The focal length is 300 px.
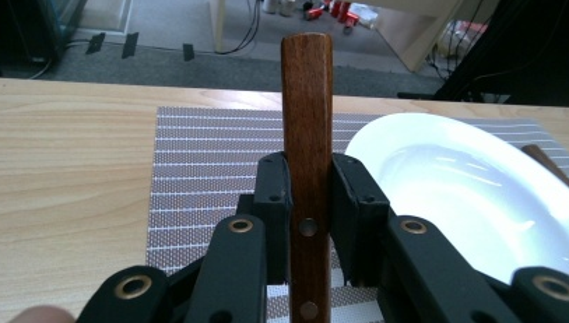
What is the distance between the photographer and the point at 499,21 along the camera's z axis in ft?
3.947

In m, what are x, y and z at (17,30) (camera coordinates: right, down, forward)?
(-0.896, -0.441, 1.003)

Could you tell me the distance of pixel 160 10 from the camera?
165.2 centimetres

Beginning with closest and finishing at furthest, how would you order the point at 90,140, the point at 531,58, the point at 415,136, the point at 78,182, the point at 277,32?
the point at 78,182 → the point at 90,140 → the point at 415,136 → the point at 531,58 → the point at 277,32

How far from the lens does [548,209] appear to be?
23.8 centimetres

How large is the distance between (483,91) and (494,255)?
55.86 inches

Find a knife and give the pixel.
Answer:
(306,120)

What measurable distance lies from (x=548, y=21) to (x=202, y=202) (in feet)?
4.808

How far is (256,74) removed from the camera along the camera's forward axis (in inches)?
57.66

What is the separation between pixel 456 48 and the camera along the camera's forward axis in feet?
6.396

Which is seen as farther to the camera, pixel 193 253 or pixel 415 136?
pixel 415 136

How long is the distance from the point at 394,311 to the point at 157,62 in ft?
4.918

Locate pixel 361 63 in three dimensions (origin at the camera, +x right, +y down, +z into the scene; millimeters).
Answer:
(448, -570, 1772)

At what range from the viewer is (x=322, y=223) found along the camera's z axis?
9.6 cm

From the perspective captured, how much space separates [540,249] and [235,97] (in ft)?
0.904

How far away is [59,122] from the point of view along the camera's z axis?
22.1cm

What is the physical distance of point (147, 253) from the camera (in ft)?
0.573

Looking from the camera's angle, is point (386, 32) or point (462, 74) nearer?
point (462, 74)
